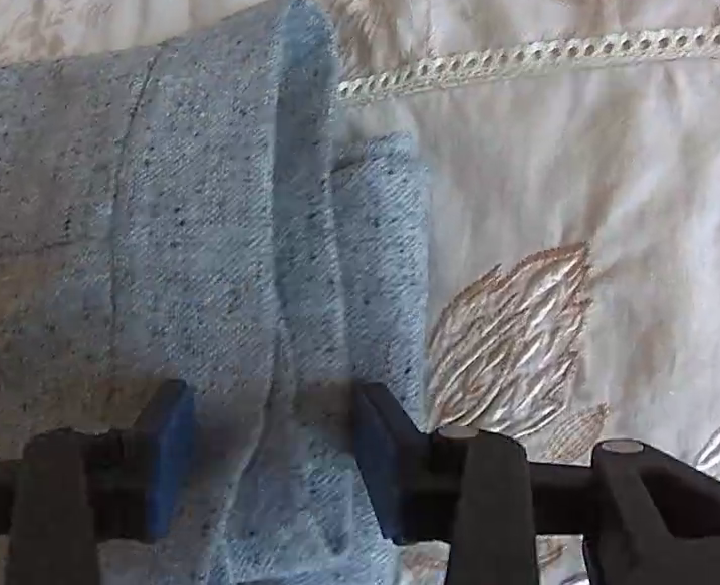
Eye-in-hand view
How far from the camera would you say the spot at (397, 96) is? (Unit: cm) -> 18.2 centimetres.
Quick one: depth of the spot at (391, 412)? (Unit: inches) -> 4.7 inches.
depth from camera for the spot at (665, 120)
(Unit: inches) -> 5.9 inches.
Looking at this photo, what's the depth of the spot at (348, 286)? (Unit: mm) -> 152 millimetres.
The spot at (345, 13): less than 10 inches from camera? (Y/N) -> Y.
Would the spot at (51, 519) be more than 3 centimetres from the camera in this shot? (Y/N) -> Y.
